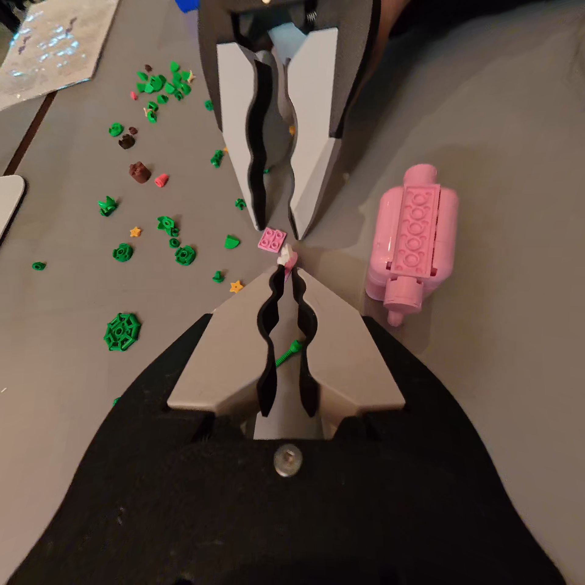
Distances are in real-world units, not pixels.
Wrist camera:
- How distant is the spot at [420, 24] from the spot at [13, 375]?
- 45.2 centimetres
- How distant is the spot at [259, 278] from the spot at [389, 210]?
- 7.0 centimetres
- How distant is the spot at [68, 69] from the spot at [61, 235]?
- 28.4 centimetres
